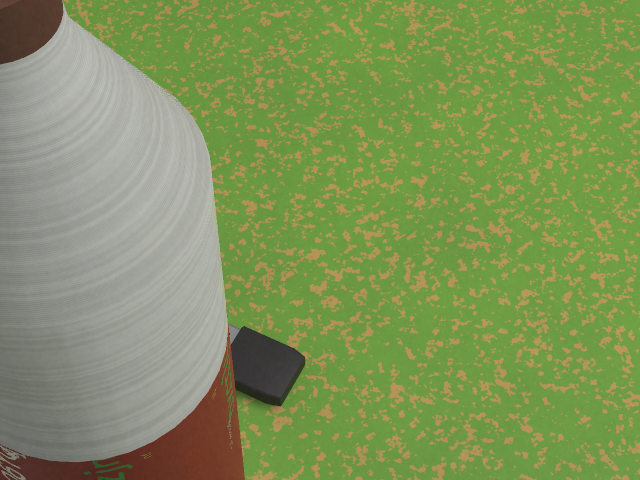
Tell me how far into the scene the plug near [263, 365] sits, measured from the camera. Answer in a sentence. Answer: In this image, the depth of the plug near [263, 365] is roughly 22.2 inches.
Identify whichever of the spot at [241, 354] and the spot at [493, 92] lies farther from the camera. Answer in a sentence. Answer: Depth comparison of the spot at [241, 354] and the spot at [493, 92]: the farther is the spot at [493, 92].
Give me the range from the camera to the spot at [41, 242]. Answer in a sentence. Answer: The photo places the spot at [41, 242] at a depth of 12.0 inches.
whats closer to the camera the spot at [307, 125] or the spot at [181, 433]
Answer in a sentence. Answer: For the spot at [307, 125] versus the spot at [181, 433], closer to the camera is the spot at [181, 433].
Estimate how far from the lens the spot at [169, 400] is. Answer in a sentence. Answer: The distance from the camera to the spot at [169, 400] is 14.6 inches.
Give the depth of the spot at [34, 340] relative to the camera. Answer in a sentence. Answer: Seen from the camera, the spot at [34, 340] lies at a depth of 12.6 inches.
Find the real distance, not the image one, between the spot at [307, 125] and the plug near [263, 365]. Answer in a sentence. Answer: Between the spot at [307, 125] and the plug near [263, 365], the distance is 5.6 inches.
